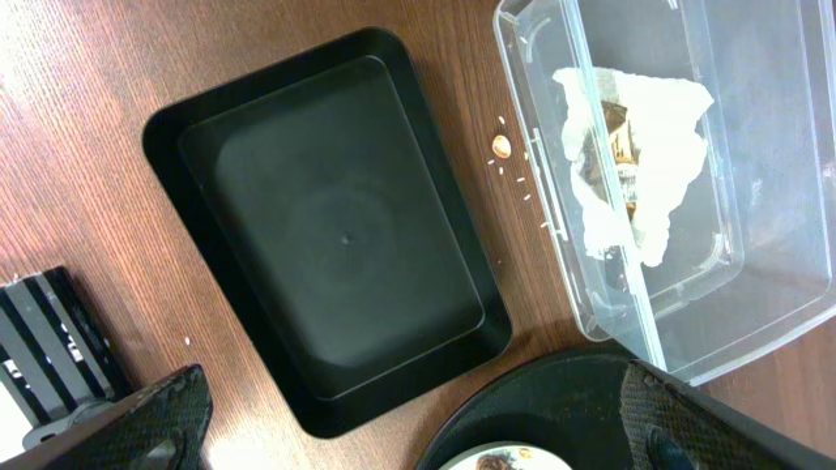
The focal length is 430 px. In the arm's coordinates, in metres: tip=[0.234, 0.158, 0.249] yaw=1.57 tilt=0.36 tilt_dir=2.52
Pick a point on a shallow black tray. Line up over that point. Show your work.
Shallow black tray: pixel (297, 157)
Going straight down, the gripper lands at: (350, 227)
Gap right in the picture ≈ -0.040 m
Gap up in the picture ≈ 0.056 m
Picture right, in the arm's axes = (cos(yaw), sin(yaw)) = (cos(1.57), sin(1.57)) = (0.001, 1.000)
Picture up, in the arm's axes = (-sin(yaw), cos(yaw)) = (-1.000, 0.001)
Move = gap right · picture right + gap up · picture up = -0.040 · (0.001, 1.000) + 0.056 · (-1.000, 0.001) = (-0.056, -0.040) m
Goal = tip + move = (0.234, 0.158) + (-0.056, -0.040) = (0.178, 0.118) m
Distance to move = √((-0.056)² + (-0.040)²) = 0.069 m
Already lined up (within 0.02 m)? 0.069 ≥ 0.02, so no
